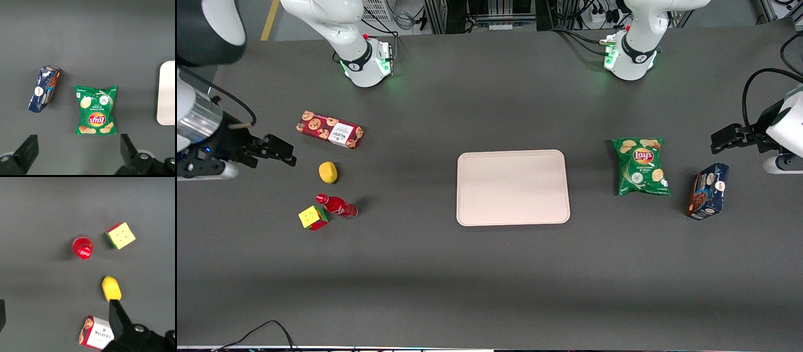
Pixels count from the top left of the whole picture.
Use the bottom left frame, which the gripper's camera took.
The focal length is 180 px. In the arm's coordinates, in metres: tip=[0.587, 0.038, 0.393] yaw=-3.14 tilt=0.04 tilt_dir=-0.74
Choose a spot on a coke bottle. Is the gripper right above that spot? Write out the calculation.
Coke bottle: at (82, 248)
Going straight down, the gripper lands at: (67, 245)
Gap right in the picture ≈ 0.037 m
Gap up in the picture ≈ 0.016 m
Picture right, in the arm's axes = (cos(yaw), sin(yaw)) = (cos(-3.14), sin(-3.14)) = (-1.000, -0.002)
Picture up, in the arm's axes = (-sin(yaw), cos(yaw)) = (0.002, -1.000)
Move = gap right * picture right + gap up * picture up = 0.037 * (-1.000, -0.002) + 0.016 * (0.002, -1.000) = (-0.037, -0.016) m
Target = tip + move = (0.587, 0.038) + (-0.037, -0.016) = (0.550, 0.022) m
Length of the move = sqrt((-0.037)^2 + (-0.016)^2) = 0.040 m
Lined up (within 0.02 m)? 0.040 >= 0.02, so no
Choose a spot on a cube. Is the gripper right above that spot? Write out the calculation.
Cube: at (120, 236)
Going straight down, the gripper lands at: (67, 245)
Gap right in the picture ≈ 0.150 m
Gap up in the picture ≈ 0.032 m
Picture right, in the arm's axes = (cos(yaw), sin(yaw)) = (cos(-3.14), sin(-3.14)) = (-1.000, -0.002)
Picture up, in the arm's axes = (-sin(yaw), cos(yaw)) = (0.002, -1.000)
Move = gap right * picture right + gap up * picture up = 0.150 * (-1.000, -0.002) + 0.032 * (0.002, -1.000) = (-0.150, -0.032) m
Target = tip + move = (0.587, 0.038) + (-0.150, -0.032) = (0.437, 0.006) m
Length of the move = sqrt((-0.150)^2 + (-0.032)^2) = 0.153 m
Lined up (within 0.02 m)? 0.153 >= 0.02, so no
